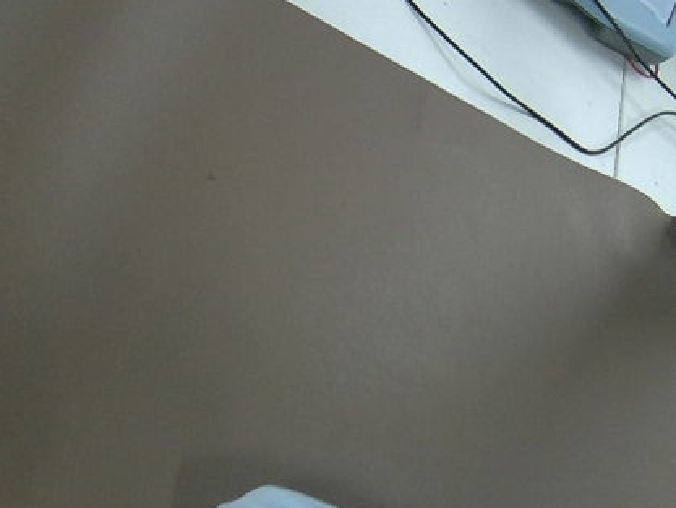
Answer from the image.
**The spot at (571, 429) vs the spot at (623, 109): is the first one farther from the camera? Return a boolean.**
False

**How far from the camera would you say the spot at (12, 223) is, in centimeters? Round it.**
~27 centimetres

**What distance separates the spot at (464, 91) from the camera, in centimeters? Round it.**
~57 centimetres

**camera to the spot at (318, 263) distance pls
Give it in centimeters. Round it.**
~32 centimetres

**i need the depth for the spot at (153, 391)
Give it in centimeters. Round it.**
~27 centimetres

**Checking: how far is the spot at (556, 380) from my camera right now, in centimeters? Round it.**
~34 centimetres

